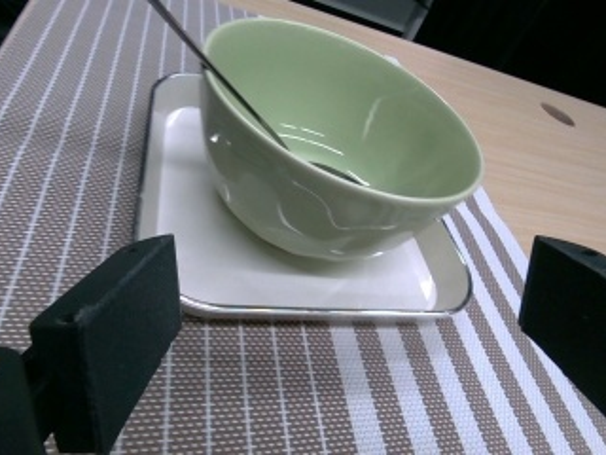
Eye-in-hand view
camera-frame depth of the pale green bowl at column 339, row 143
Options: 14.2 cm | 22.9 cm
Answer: 22.9 cm
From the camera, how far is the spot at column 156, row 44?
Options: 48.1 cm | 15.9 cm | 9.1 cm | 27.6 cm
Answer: 27.6 cm
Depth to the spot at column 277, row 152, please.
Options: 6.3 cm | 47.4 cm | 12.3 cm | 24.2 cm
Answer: 12.3 cm
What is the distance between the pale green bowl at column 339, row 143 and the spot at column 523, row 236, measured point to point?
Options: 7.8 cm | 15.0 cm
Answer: 15.0 cm
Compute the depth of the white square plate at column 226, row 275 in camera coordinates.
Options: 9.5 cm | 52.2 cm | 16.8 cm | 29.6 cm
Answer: 16.8 cm
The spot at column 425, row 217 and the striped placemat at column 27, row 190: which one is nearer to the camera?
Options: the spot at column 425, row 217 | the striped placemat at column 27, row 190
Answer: the spot at column 425, row 217
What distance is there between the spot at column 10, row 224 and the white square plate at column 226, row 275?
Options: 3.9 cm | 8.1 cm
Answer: 8.1 cm
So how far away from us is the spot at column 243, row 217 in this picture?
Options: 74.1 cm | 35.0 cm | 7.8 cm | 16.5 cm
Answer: 16.5 cm
